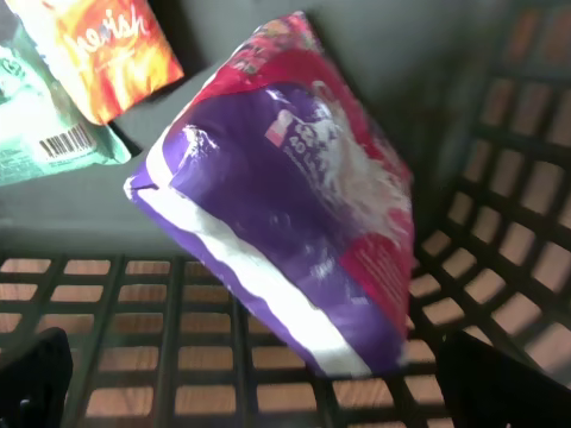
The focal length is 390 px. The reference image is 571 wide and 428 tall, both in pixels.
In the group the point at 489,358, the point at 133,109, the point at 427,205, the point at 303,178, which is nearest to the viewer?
the point at 489,358

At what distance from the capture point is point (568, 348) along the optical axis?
19.0cm

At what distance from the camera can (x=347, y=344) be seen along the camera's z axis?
0.163 m

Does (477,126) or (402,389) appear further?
(477,126)

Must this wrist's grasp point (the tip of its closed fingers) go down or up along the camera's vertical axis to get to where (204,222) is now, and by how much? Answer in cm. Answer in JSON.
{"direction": "up", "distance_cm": 3.1}

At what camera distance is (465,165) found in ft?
0.847

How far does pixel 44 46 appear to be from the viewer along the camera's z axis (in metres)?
0.155

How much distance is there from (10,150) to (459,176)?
0.874 ft

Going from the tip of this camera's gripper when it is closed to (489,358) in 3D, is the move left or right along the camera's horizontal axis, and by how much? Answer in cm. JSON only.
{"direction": "right", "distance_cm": 4.9}

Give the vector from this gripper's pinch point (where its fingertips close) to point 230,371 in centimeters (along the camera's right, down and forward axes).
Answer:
(-1.8, 4.2, 9.0)

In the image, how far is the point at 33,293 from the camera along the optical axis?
0.666 ft

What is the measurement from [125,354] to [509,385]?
0.165 meters

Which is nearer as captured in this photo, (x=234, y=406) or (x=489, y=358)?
(x=489, y=358)

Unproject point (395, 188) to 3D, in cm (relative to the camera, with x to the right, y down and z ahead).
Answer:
(5.4, -1.3, 19.7)

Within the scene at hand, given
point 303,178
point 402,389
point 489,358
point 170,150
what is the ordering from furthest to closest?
1. point 402,389
2. point 303,178
3. point 170,150
4. point 489,358

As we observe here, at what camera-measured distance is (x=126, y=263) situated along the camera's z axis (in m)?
0.237

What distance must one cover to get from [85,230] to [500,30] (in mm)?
276

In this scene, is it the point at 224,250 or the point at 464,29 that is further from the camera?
the point at 464,29

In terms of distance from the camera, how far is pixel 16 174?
0.649ft

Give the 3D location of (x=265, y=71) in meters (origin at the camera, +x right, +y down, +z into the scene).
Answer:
(-0.008, -0.054, 0.148)

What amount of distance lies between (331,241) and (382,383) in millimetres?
94

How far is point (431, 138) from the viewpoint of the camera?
25.7 centimetres

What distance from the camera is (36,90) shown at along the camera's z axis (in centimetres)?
17.5

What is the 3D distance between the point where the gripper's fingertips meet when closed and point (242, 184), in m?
0.053

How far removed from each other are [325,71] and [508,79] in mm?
119

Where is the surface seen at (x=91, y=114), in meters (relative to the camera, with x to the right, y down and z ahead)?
(-0.091, -0.046, 0.173)

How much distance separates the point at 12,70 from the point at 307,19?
0.152 meters
